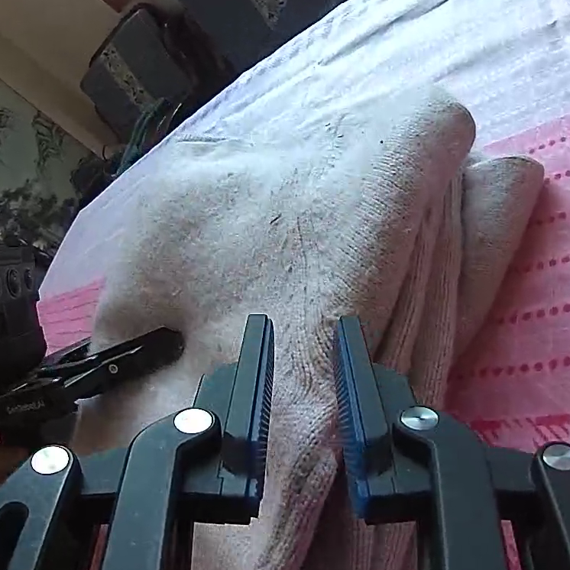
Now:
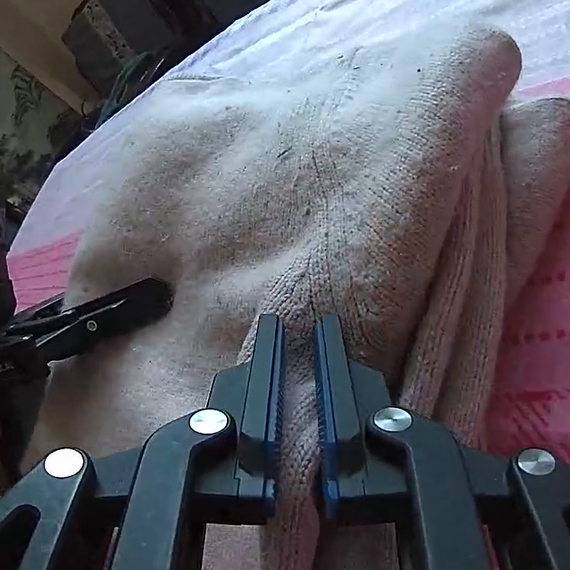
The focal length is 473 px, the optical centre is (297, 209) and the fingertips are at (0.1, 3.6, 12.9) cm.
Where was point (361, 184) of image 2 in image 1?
[331, 243]
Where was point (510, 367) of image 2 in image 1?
[467, 399]
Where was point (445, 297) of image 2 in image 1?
[397, 342]
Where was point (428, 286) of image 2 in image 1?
[384, 331]
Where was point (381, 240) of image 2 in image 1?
[349, 287]
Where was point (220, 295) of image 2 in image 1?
[221, 343]
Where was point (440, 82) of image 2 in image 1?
[398, 153]
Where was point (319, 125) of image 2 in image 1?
[304, 194]
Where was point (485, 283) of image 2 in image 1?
[436, 329]
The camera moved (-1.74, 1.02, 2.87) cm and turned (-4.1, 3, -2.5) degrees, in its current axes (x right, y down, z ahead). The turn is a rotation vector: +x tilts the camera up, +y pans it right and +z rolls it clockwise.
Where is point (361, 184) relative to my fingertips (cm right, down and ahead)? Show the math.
Match in image 1: (331, 243)
Lens distortion: small
Without the rotation = (331, 243) rotated by (4.1, -3, 2.5) degrees = (305, 210)
Shift in x = 305 - 361 = -56 px
Pixels from centre = 305 - 297 = 8 px
Depth = (focal length * move right - pixels from centre * move ahead) / shift = (473 * (-1.74) - 8 * 2.87) / (-56) = (-823.02 - 22.96) / (-56) = -845.98 / (-56) = 15.1 cm
Right of the camera = (x - centre x) * depth / focal length = (361 - 297) * 15.1 / 473 = 2.0 cm
Down from the camera = (y - centre y) * depth / focal length = (184 - 209) * 15.1 / 473 = -0.8 cm
Offset = (right, down, depth) - fingertips = (2.0, -0.8, 15.1) - (0.1, 3.6, 12.9) = (1.9, -4.4, 2.2) cm
If I closed now, would that point be between the fingertips? no
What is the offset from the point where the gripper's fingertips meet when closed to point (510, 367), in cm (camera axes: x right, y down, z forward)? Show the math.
Match in image 1: (467, 399)
Lens distortion: too large to triangulate
Depth by eye ≈ 13.3 cm
Right of the camera ≈ 6.8 cm
Down from the camera ≈ 5.0 cm
Offset = (right, down, depth) - fingertips = (6.8, 5.0, 13.3) - (0.1, 3.6, 12.9) = (6.7, 1.4, 0.4) cm
If I closed now, would that point be between the fingertips? no
